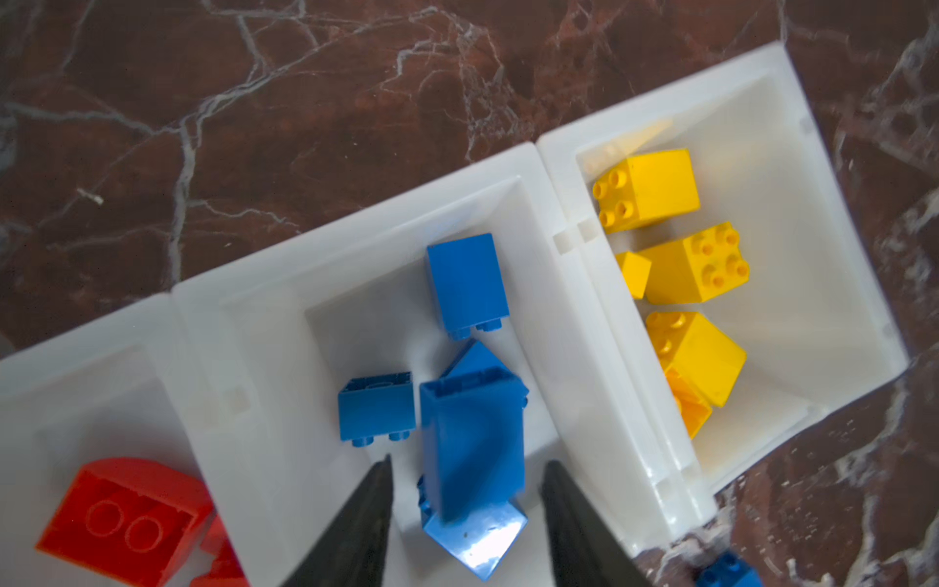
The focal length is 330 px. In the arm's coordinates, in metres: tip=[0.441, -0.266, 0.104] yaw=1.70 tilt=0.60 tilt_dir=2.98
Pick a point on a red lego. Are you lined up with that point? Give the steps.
Red lego: pixel (125, 527)
Going straight down, the gripper lands at: (453, 446)
Offset right in the image ≈ -0.131 m
Offset up in the image ≈ -0.035 m
Image right, in the arm's axes = (cos(yaw), sin(yaw)) = (cos(1.70), sin(1.70)) = (-0.129, 0.992)
Image up, in the arm's axes = (-sin(yaw), cos(yaw)) = (-0.992, -0.129)
Move = offset right * image right + offset up * image up = -0.131 * (-0.129, 0.992) + (-0.035) * (-0.992, -0.129) = (0.052, -0.125) m
Goal = tip + move = (0.441, -0.266) + (0.052, -0.125) = (0.493, -0.391) m
Distance to move = sqrt(0.052^2 + (-0.125)^2) = 0.135 m
Lined up (within 0.02 m)? 0.135 >= 0.02, so no
